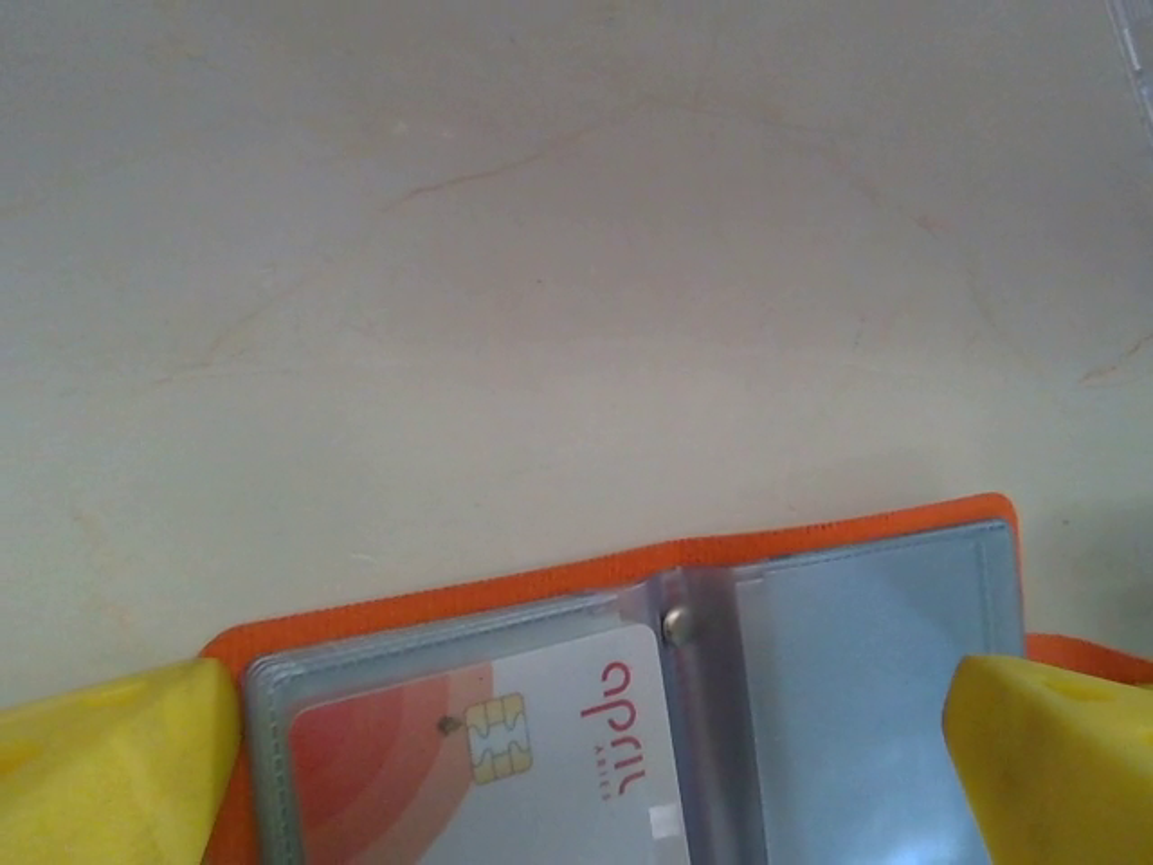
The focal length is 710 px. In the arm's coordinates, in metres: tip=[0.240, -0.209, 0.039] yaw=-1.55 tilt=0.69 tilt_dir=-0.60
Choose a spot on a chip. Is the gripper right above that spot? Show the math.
Chip: pixel (499, 739)
Where the gripper would land: (556, 676)
Gap right in the image ≈ -0.008 m
Gap up in the image ≈ -0.008 m
Image right, in the arm's axes = (cos(yaw), sin(yaw)) = (cos(-1.55), sin(-1.55)) = (0.021, -1.000)
Image up, in the arm's axes = (-sin(yaw), cos(yaw)) = (1.000, 0.021)
Move = gap right × image right + gap up × image up = -0.008 × (0.021, -1.000) + (-0.008) × (1.000, 0.021) = (-0.008, 0.008) m
Target = tip + move = (0.240, -0.209) + (-0.008, 0.008) = (0.232, -0.201) m
Length of the move = √((-0.008)² + 0.008²) = 0.011 m
Lined up (within 0.02 m)? 0.011 < 0.02, so yes
